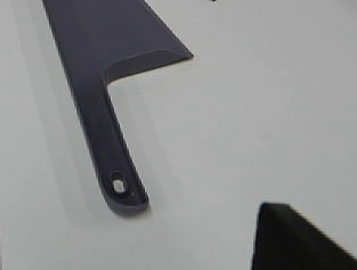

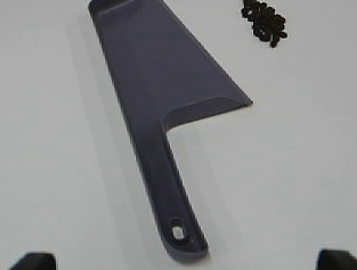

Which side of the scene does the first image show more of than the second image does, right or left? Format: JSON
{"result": "right"}
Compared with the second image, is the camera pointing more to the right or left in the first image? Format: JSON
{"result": "right"}
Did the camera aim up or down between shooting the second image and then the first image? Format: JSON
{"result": "down"}
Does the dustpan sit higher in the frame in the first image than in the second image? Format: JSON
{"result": "yes"}
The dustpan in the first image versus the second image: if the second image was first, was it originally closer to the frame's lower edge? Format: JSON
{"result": "yes"}
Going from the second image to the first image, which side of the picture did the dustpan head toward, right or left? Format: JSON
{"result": "left"}
